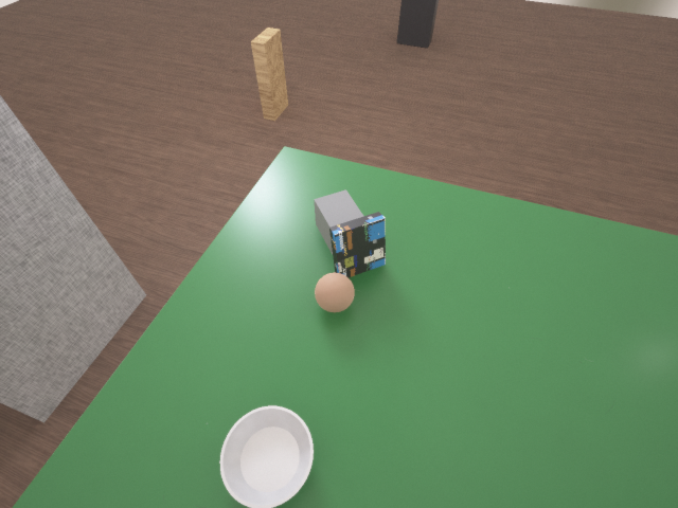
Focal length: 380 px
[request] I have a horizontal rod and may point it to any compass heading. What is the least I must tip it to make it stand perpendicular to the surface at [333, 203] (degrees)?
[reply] 90
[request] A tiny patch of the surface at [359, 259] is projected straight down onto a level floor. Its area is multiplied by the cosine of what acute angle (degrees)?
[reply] 77
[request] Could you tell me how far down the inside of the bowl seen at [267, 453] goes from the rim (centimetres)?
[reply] 2
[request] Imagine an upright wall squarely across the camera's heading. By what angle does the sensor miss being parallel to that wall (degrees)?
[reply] 51
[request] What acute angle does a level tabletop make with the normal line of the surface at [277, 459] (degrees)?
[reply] 90
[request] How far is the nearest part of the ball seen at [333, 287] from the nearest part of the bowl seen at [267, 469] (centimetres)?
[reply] 14
